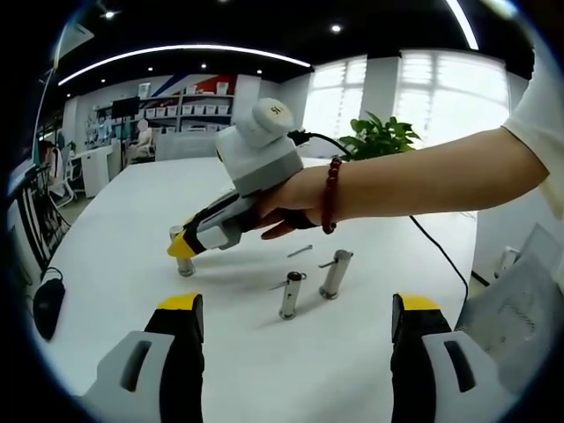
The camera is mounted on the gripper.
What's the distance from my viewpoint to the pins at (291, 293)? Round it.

About 7 in.

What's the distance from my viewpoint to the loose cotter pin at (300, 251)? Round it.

About 12 in.

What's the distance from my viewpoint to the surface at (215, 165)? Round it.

About 31 in.

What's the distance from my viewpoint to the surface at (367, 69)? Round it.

About 88 in.

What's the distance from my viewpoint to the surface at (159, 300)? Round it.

About 6 in.

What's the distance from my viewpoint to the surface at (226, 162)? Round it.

About 6 in.

